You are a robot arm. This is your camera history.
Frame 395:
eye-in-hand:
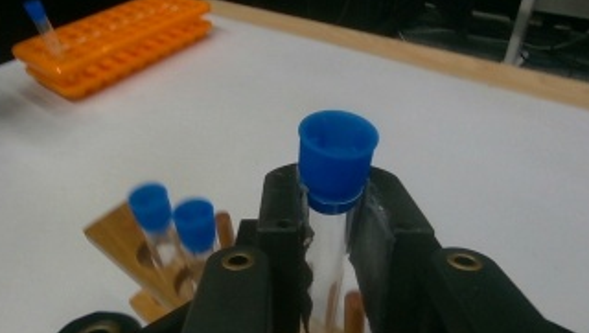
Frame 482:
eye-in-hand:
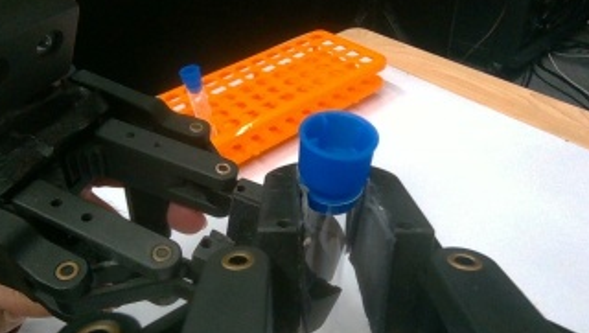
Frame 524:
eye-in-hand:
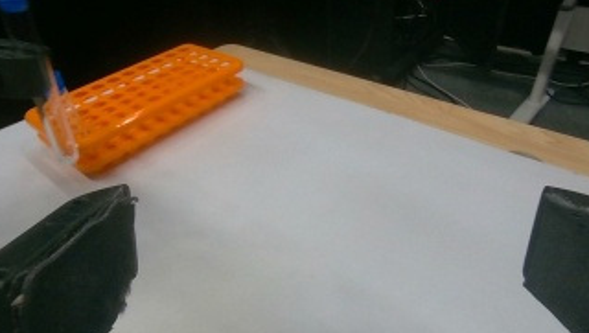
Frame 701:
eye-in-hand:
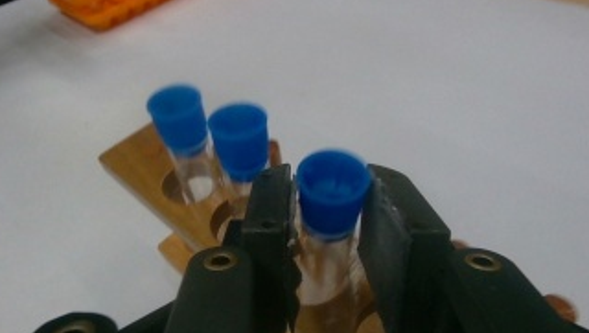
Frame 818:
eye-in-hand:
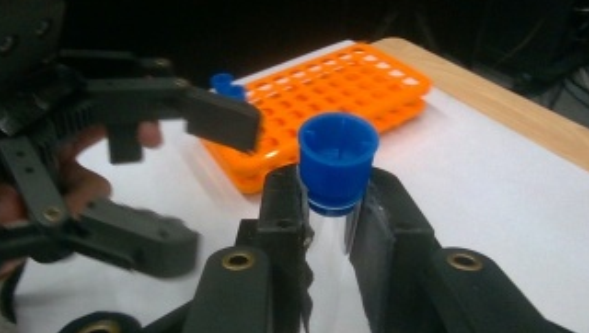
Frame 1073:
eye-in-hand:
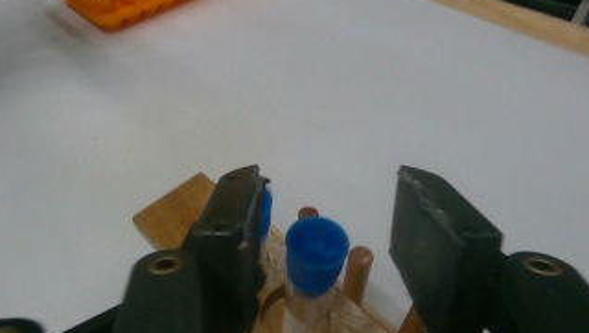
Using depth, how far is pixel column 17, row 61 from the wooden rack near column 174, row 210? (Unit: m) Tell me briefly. Roughly 0.345m.
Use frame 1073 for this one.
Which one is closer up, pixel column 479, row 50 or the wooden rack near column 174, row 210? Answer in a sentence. It's the wooden rack near column 174, row 210.
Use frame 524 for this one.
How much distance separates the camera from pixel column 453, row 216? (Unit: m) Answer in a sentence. The depth is 0.346m.
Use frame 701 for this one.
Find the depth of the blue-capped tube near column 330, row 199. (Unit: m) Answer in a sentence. The blue-capped tube near column 330, row 199 sits about 0.087m away.
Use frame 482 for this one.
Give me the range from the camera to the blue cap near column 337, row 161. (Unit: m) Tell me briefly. Roughly 0.076m from the viewpoint.
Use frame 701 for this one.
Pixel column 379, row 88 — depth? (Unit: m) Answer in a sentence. I'd estimate 0.319m.
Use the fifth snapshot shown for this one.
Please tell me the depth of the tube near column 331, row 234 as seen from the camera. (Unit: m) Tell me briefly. 0.089m.
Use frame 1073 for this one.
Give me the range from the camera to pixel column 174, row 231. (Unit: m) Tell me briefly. Estimated at 0.153m.
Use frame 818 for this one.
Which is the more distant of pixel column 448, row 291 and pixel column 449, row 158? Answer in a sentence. That's pixel column 449, row 158.
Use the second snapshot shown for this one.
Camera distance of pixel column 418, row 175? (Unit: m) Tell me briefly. Depth: 0.374m.
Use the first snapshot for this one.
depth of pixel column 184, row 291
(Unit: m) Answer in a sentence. I'd say 0.178m.
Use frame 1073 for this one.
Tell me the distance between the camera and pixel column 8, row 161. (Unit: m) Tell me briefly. About 0.301m.
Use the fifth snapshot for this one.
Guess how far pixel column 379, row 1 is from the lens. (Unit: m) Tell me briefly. Approximately 1.526m.
